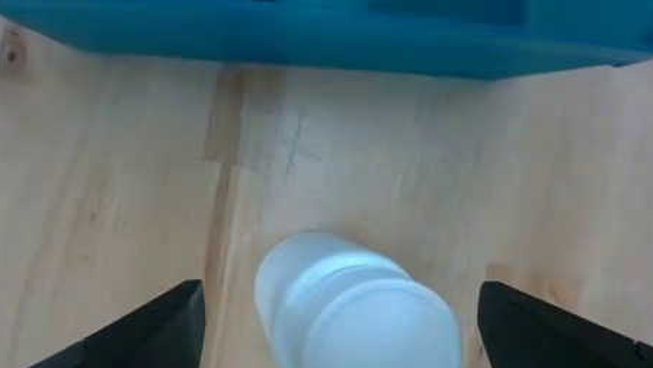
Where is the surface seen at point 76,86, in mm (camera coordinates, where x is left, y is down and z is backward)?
(87, -34, -161)

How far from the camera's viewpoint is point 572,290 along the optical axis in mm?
209

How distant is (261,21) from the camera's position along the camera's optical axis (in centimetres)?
10.7

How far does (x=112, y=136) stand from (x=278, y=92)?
0.062 meters

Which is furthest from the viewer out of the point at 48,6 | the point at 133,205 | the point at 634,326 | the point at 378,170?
the point at 634,326

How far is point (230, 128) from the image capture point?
0.174 meters

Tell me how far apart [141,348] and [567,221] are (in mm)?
194

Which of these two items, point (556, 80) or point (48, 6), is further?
point (556, 80)

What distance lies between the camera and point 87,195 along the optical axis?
6.31 inches

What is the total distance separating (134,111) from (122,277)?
59mm

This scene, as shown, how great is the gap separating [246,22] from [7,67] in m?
0.102

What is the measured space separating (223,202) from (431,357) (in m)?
0.097

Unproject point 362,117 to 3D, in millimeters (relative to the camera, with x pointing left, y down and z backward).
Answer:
(-14, -26, -187)

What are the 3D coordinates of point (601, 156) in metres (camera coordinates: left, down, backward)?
(-0.121, -0.012, -0.215)

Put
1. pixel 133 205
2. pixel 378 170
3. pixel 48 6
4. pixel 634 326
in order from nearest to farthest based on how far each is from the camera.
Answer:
pixel 48 6 < pixel 133 205 < pixel 378 170 < pixel 634 326

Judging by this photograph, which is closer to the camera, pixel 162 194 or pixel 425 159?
pixel 162 194

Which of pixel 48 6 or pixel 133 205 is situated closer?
pixel 48 6

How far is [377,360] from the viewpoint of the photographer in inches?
4.11

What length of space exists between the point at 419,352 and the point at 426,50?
0.081 m

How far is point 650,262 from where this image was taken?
0.723 ft

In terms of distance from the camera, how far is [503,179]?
7.97 inches

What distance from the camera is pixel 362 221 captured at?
0.186m

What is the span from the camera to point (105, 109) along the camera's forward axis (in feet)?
0.535
